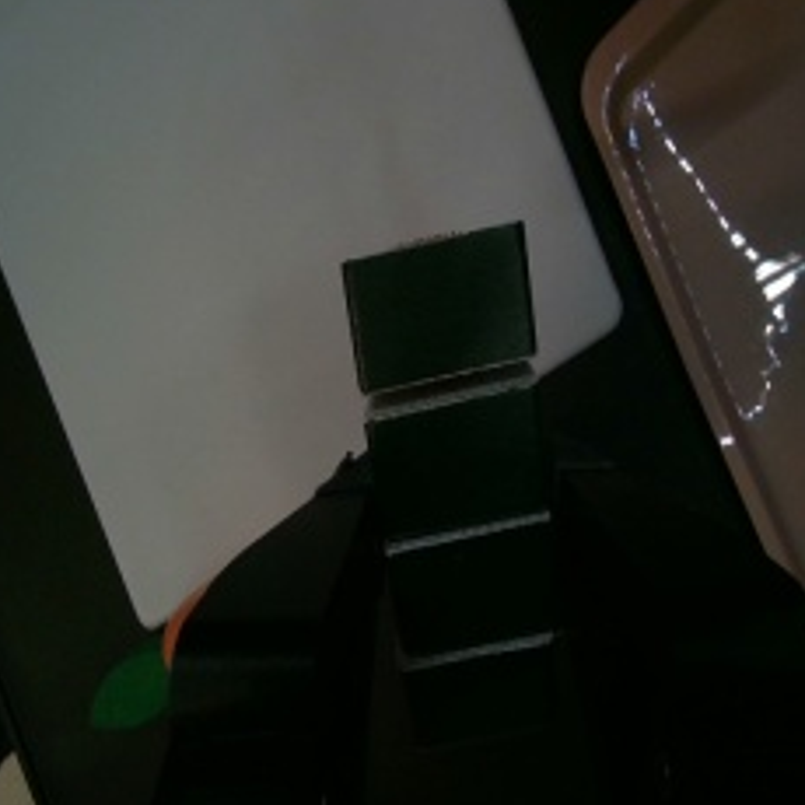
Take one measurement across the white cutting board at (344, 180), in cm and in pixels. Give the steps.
True span ≈ 28.5 cm
Edge pixels: (18, 307), (540, 105)
Apparent span = √((540 − 18)² + (307 − 105)²) = 560 px
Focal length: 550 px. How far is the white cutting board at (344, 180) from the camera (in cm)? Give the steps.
Depth = focal length × true span ÷ apparent span = 550 × 28.5 ÷ 560 = 28.0 cm
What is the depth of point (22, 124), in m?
0.288
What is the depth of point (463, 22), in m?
0.243
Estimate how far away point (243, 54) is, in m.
0.263
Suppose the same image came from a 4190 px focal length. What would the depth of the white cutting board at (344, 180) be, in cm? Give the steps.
Depth = focal length × true span ÷ apparent span = 4190 × 28.5 ÷ 560 = 213.2 cm
